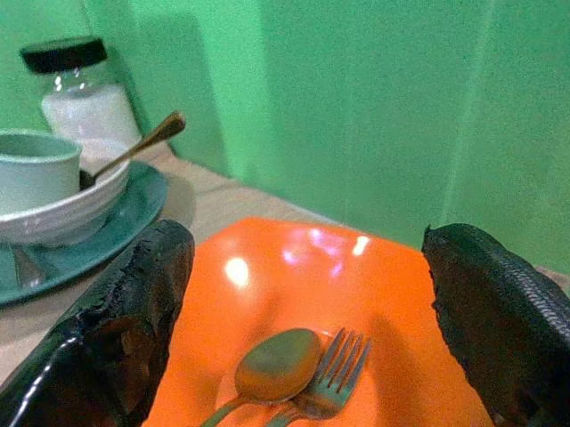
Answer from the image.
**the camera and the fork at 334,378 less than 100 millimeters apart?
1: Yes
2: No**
2

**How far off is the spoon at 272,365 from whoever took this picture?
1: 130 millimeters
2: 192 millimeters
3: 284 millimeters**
2

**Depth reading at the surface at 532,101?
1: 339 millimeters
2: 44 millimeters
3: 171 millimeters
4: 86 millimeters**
3

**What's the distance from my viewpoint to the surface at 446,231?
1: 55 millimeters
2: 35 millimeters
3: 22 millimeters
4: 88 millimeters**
4

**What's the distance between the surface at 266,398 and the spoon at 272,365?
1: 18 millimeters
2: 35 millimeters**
1

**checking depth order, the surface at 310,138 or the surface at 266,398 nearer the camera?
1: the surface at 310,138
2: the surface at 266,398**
2

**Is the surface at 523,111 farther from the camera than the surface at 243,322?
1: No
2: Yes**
1

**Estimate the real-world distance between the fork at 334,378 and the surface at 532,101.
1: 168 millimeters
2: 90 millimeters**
1

